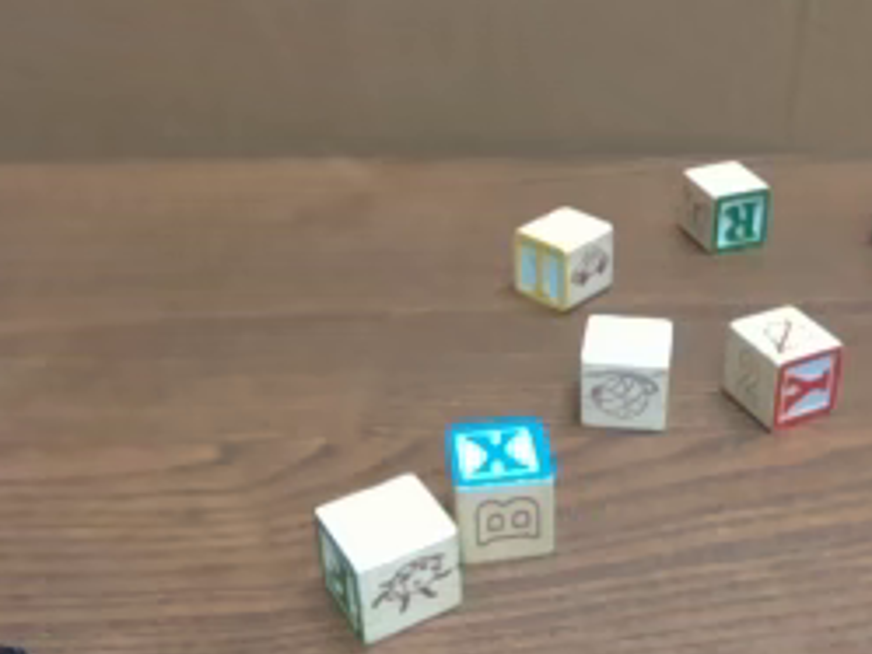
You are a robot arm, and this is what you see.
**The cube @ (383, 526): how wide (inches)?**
1.5 inches

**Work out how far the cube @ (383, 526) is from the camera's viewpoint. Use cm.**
31.5 centimeters

